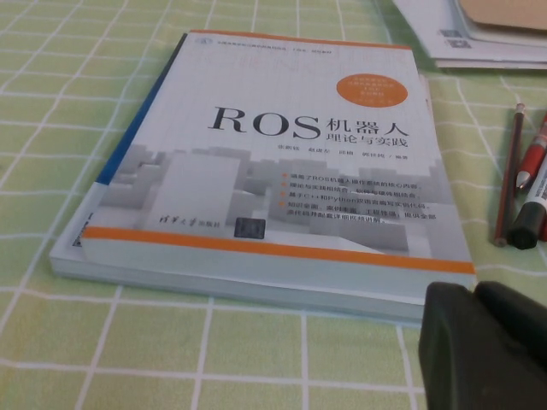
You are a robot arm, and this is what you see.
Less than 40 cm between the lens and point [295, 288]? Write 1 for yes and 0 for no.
1
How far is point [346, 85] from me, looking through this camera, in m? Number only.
0.38
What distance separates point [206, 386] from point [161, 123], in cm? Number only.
17
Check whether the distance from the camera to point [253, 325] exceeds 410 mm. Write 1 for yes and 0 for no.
0
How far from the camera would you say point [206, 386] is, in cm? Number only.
23
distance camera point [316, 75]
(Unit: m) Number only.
0.39
